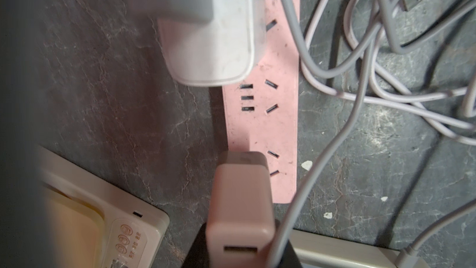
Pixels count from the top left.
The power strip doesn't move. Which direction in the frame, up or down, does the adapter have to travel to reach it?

Up.

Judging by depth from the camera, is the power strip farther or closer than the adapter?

Farther.

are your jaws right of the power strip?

No.

